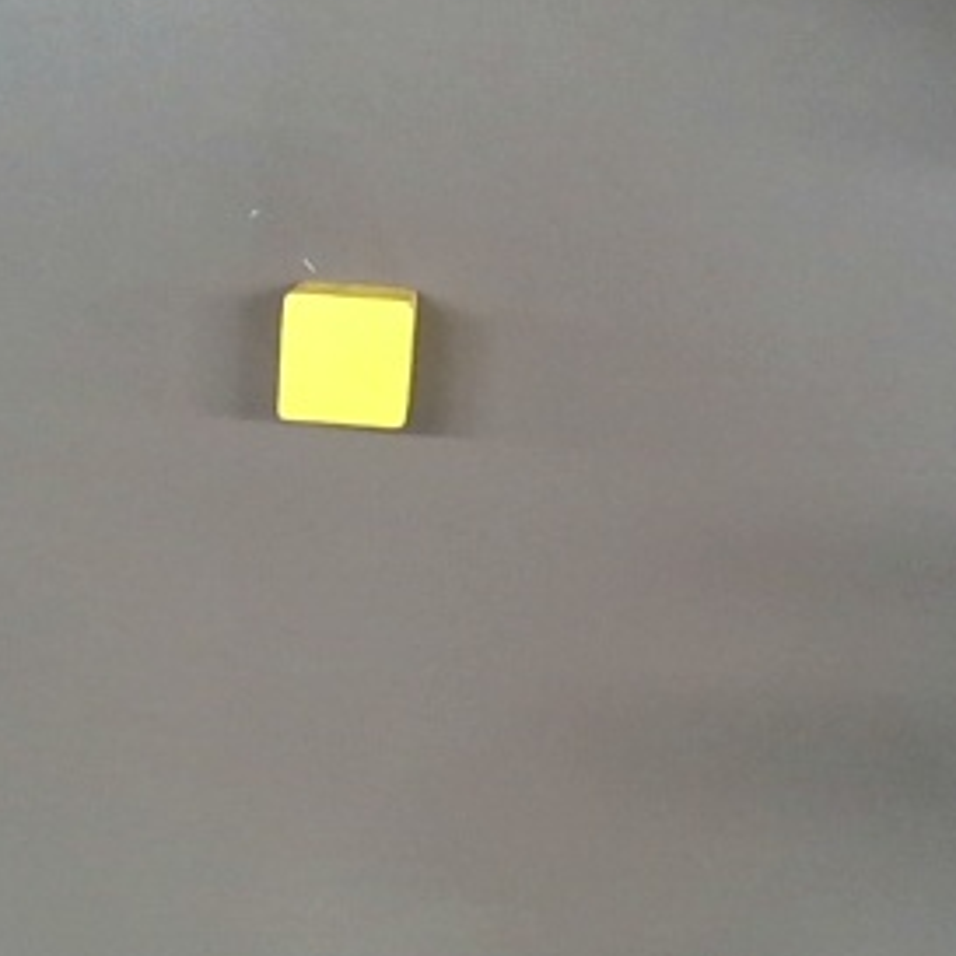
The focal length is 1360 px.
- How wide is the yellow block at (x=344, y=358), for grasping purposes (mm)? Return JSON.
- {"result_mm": 53}
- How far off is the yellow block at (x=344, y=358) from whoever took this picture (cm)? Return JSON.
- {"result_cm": 51.7}
